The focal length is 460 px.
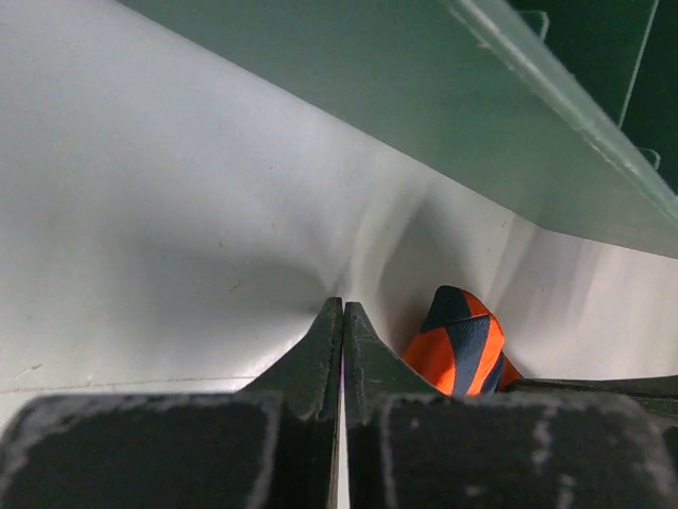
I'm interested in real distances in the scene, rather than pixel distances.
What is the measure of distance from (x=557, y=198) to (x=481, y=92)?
0.258 ft

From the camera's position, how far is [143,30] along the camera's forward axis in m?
0.104

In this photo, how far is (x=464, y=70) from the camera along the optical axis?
0.214 ft

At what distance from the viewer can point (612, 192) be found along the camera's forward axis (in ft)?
0.328

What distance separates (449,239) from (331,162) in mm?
69

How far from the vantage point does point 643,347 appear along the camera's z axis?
372 mm

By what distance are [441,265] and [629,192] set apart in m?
0.097

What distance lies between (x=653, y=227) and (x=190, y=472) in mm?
134

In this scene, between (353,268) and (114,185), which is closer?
(114,185)

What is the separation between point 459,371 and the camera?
0.152 m

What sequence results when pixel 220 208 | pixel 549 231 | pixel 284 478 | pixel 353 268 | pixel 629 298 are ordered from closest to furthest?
pixel 284 478
pixel 220 208
pixel 353 268
pixel 549 231
pixel 629 298

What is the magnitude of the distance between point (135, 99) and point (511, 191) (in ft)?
0.384

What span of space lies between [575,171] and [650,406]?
0.141 m

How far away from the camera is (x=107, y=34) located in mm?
100

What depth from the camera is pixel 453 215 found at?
0.185m

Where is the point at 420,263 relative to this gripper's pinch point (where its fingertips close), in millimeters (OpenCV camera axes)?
(31, -14, 29)

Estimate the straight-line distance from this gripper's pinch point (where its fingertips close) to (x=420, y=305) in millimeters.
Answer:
47

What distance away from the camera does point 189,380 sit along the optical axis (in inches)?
5.03

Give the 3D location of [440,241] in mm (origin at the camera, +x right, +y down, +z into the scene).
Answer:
(41, -5, 183)

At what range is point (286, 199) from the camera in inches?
5.36

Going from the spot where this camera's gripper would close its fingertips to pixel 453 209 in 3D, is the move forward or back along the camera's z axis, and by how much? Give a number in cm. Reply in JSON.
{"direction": "forward", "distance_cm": 3.5}

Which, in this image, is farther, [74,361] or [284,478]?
[74,361]

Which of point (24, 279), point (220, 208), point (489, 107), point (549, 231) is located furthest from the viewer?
point (549, 231)

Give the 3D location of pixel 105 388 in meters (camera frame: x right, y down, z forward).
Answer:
(-0.058, 0.034, 0.115)

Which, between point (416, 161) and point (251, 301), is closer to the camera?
point (251, 301)

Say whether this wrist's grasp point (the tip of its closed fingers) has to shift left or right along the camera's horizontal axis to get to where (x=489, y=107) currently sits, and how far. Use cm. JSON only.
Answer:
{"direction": "right", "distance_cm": 2.5}

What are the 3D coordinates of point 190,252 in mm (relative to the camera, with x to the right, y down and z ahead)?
(-39, 0, 121)
